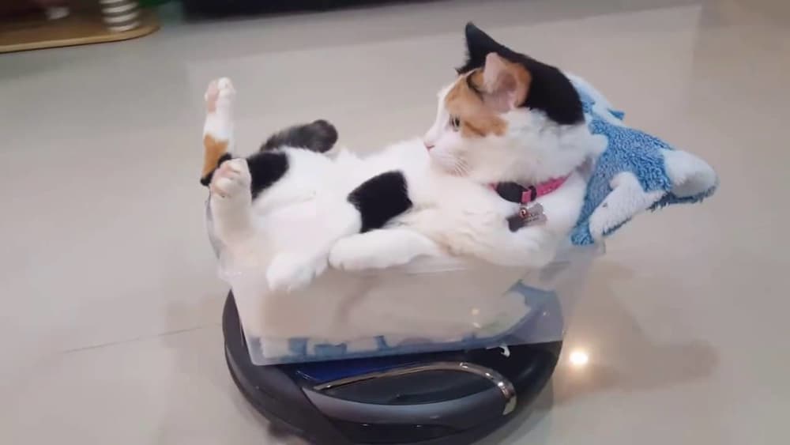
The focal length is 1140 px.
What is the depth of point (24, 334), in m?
1.331
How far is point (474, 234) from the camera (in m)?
1.056
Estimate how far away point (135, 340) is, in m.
1.319
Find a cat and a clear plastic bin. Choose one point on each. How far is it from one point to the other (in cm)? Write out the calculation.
Cat: at (411, 179), depth ≈ 111.6 cm
Clear plastic bin: at (402, 307), depth ≈ 111.8 cm
Gap across the image ≈ 12.7 cm
Depth gap = 111.8 - 111.6 = 0.2 cm
Total distance = √(gap across the image² + depth gap²) = √(12.7² + 0.2²) = 12.7 cm
